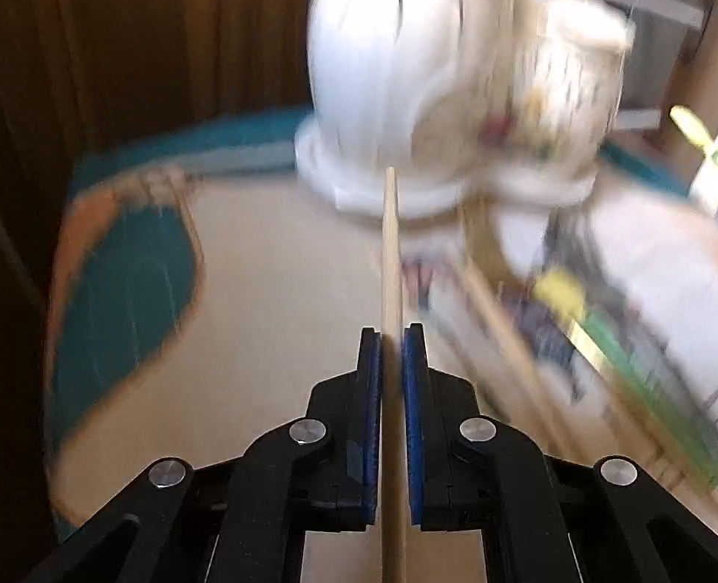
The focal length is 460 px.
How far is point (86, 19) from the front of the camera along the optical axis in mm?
291

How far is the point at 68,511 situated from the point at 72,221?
0.16 metres

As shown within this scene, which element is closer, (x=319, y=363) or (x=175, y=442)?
(x=175, y=442)

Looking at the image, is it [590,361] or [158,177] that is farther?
[158,177]

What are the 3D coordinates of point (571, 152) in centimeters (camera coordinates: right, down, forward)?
(11.1, -7.1, 21.1)

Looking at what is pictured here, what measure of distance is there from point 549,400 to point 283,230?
0.483 feet

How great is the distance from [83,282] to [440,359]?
0.17 m

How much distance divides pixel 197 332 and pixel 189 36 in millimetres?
308

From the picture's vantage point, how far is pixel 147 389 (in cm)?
16.2

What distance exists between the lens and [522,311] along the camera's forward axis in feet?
0.68

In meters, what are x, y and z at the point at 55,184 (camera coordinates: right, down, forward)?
(-0.327, -0.101, 0.397)

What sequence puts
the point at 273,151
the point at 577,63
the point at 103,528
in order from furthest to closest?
1. the point at 273,151
2. the point at 577,63
3. the point at 103,528

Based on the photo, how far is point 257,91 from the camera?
1.383ft

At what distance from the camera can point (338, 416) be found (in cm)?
8.8

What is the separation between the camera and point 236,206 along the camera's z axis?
0.749ft

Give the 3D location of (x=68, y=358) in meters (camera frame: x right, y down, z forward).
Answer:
(-0.122, 0.032, 0.163)

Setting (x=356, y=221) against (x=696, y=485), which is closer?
(x=696, y=485)

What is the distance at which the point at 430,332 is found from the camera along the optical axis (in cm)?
19.5

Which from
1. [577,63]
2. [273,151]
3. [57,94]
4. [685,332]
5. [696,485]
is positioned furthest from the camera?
[57,94]

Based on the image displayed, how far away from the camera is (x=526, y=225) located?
24.5 cm

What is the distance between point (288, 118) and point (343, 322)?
16.2cm

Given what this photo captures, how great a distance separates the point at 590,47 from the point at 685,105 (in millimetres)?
862

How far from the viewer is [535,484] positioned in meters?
0.06
